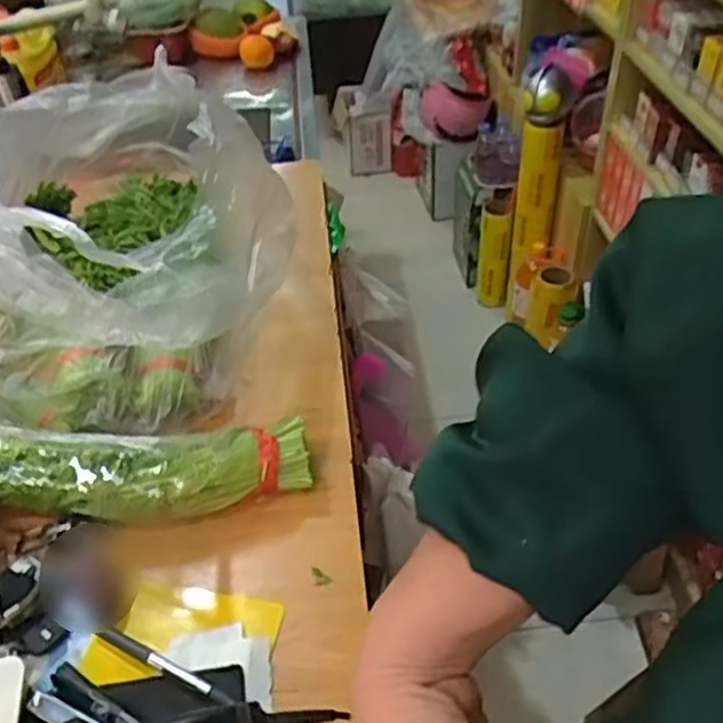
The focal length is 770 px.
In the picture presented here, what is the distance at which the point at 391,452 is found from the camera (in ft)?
3.54

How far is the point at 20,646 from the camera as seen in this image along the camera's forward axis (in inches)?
22.61

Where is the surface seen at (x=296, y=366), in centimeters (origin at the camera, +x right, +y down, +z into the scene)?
(-6.8, 0.6, 80.4)

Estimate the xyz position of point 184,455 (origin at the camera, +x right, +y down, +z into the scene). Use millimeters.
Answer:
(-148, 79, 641)

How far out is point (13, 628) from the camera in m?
0.58

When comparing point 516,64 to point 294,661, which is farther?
point 516,64

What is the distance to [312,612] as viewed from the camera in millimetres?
606

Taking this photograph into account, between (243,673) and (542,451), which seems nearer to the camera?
(542,451)

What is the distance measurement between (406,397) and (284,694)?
63.8 centimetres

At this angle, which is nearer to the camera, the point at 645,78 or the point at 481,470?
the point at 481,470

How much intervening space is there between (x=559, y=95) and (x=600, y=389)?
4.963ft

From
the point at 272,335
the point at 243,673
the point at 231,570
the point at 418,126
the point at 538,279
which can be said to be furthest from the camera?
the point at 418,126

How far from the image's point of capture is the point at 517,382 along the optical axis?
1.134ft

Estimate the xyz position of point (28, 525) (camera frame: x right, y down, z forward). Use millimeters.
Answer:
(-291, 143, 664)

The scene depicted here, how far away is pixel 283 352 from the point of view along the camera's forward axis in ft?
2.69

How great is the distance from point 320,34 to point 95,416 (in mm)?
2209

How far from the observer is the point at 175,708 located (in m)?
0.55

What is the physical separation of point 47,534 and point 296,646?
24.0cm

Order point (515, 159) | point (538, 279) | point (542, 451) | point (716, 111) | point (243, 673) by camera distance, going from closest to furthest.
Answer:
point (542, 451) → point (243, 673) → point (716, 111) → point (538, 279) → point (515, 159)

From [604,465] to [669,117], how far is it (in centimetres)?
128.2

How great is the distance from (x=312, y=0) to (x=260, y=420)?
7.656 feet

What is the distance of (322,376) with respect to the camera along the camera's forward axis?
78.6cm

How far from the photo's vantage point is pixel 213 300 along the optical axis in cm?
63.8
